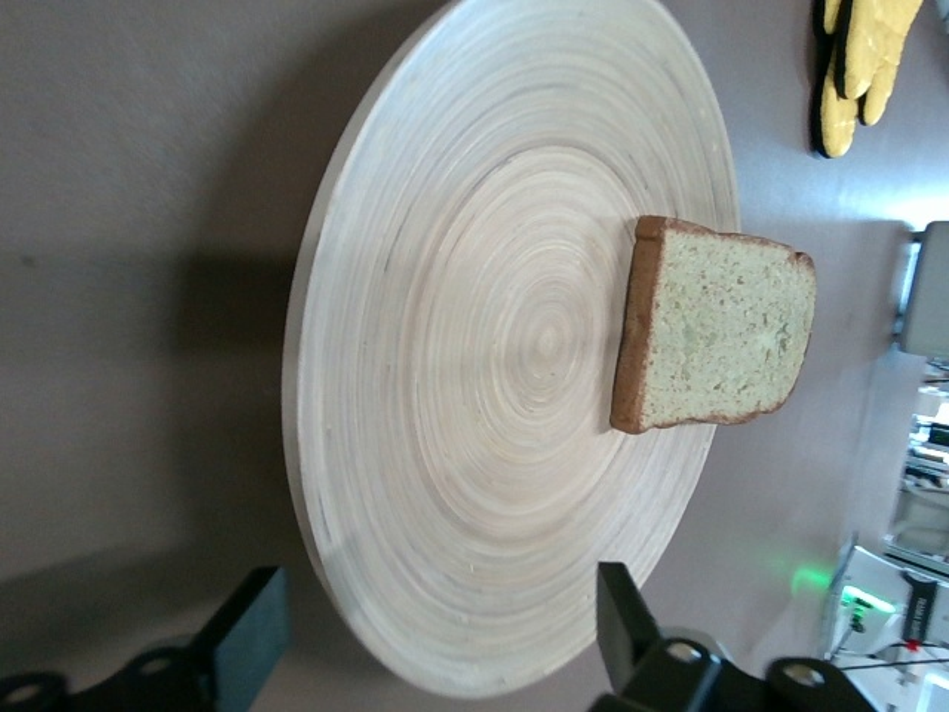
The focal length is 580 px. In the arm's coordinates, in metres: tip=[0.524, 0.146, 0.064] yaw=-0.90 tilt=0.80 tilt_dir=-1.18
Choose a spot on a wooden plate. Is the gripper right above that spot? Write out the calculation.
Wooden plate: at (466, 485)
Going straight down, the gripper lands at: (373, 533)
Gap right in the image ≈ 0.060 m
Gap up in the image ≈ -0.013 m (as if seen from straight overhead; perspective puts the point's pixel above the landing spot)
Image right, in the arm's axes = (cos(yaw), sin(yaw)) = (cos(-0.90), sin(-0.90)) = (0.622, -0.783)
Image up, in the arm's axes = (-sin(yaw), cos(yaw)) = (0.783, 0.622)
Move = gap right × image right + gap up × image up = 0.060 × (0.622, -0.783) + (-0.013) × (0.783, 0.622) = (0.027, -0.055) m
Goal = tip + move = (0.524, 0.146) + (0.027, -0.055) = (0.551, 0.091) m
Length of the move = √(0.027² + (-0.055)²) = 0.061 m
Lined up (within 0.02 m)? 0.061 ≥ 0.02, so no
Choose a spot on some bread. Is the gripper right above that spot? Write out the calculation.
Bread: at (719, 303)
Going straight down, the gripper lands at: (373, 533)
Gap right in the image ≈ 0.227 m
Gap up in the image ≈ 0.045 m
Image right, in the arm's axes = (cos(yaw), sin(yaw)) = (cos(-0.90), sin(-0.90)) = (0.622, -0.783)
Image up, in the arm's axes = (-sin(yaw), cos(yaw)) = (0.783, 0.622)
Move = gap right × image right + gap up × image up = 0.227 × (0.622, -0.783) + 0.045 × (0.783, 0.622) = (0.176, -0.150) m
Goal = tip + move = (0.524, 0.146) + (0.176, -0.150) = (0.700, -0.004) m
Length of the move = √(0.176² + (-0.150)²) = 0.231 m
Lined up (within 0.02 m)? 0.231 ≥ 0.02, so no
